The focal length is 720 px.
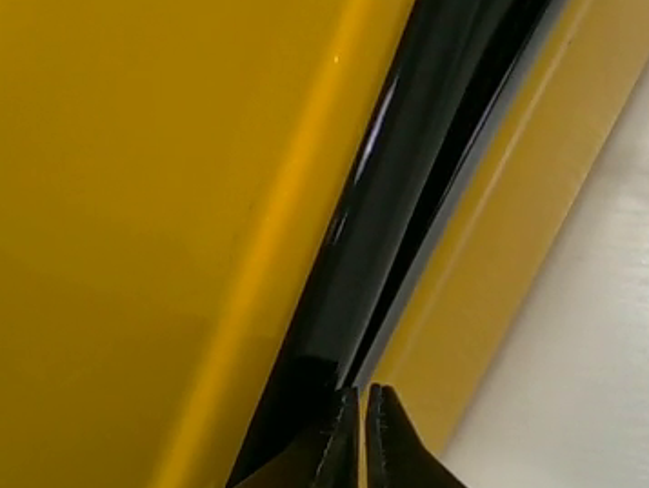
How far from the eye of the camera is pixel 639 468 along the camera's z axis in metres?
0.222

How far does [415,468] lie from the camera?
0.095 m

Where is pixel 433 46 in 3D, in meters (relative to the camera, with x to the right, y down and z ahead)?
(0.018, -0.032, 0.119)

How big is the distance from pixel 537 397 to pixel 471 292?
8.4cm

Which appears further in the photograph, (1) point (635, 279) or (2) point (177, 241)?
(1) point (635, 279)

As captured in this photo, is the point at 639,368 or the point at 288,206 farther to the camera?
the point at 639,368

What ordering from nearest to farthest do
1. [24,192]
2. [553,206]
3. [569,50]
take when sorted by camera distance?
[24,192]
[569,50]
[553,206]

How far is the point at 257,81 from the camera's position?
11.4 cm

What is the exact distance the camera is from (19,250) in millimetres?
108

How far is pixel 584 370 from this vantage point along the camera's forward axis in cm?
24.0

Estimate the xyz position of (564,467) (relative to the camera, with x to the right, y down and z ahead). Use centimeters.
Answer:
(8.2, 7.6, 23.3)

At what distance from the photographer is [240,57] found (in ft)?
0.372

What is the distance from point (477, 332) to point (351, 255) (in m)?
0.093

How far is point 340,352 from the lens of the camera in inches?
5.01

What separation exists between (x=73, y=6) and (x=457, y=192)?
7.5 centimetres

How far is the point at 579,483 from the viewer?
22.9 centimetres

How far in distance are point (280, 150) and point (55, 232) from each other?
0.117ft

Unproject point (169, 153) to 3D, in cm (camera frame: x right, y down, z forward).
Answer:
(-2.3, -1.3, 11.3)

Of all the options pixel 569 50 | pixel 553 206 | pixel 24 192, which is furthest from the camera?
pixel 553 206

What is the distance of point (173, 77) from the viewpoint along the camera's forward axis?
0.111 m

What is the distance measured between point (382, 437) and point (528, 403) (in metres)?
0.153

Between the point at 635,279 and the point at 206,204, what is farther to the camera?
the point at 635,279

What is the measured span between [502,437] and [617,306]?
0.201 feet
